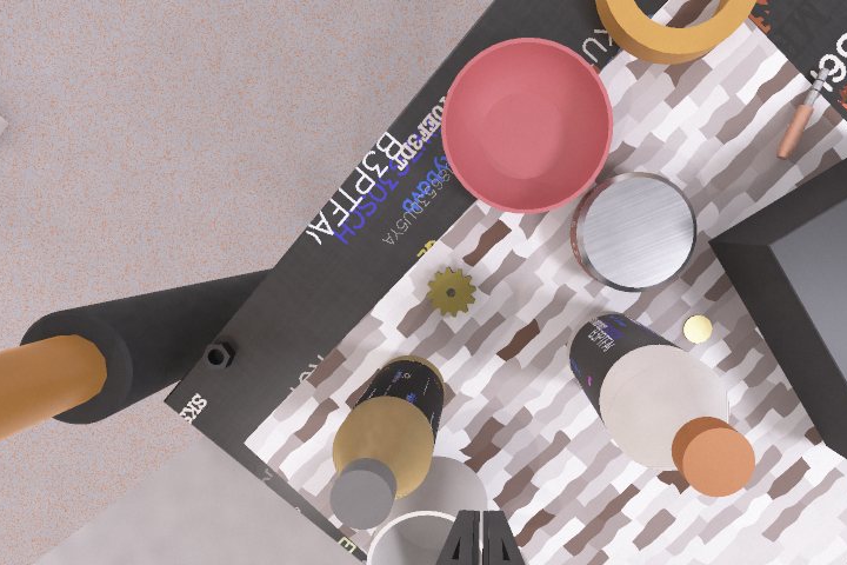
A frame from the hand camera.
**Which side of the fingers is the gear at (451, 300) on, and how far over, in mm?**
Left: 25 millimeters.

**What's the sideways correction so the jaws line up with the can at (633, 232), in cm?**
Right: 10.5 centimeters.

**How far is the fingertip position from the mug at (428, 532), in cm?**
31.8 centimeters.

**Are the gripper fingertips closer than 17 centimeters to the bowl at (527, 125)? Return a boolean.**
False

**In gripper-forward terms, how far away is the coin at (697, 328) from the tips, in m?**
0.270 meters.

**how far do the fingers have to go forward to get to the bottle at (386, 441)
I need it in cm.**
13.1 centimeters.

